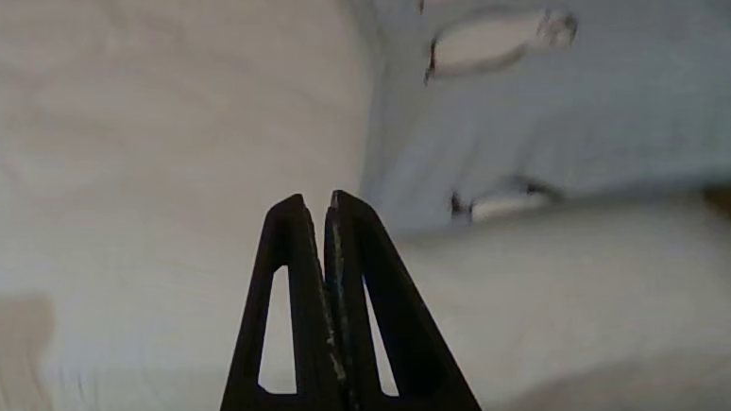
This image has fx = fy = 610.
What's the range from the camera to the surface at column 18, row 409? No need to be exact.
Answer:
The estimated depth of the surface at column 18, row 409 from the camera is 42 centimetres.
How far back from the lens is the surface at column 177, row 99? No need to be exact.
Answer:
From the lens, the surface at column 177, row 99 is about 64 centimetres away.
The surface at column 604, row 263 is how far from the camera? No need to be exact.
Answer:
The camera depth at the surface at column 604, row 263 is 51 centimetres.
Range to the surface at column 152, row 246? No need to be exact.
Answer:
The depth of the surface at column 152, row 246 is 48 centimetres.
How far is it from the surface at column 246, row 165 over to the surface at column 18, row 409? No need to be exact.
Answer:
The distance separating the surface at column 246, row 165 and the surface at column 18, row 409 is roughly 28 centimetres.
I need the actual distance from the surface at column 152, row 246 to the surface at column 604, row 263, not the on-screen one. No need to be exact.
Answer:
The real-world distance between the surface at column 152, row 246 and the surface at column 604, row 263 is approximately 36 centimetres.
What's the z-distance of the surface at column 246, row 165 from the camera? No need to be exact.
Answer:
The image puts the surface at column 246, row 165 at a depth of 56 centimetres.
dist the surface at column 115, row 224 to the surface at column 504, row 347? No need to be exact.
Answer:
The straight-line distance between the surface at column 115, row 224 and the surface at column 504, row 347 is 33 centimetres.
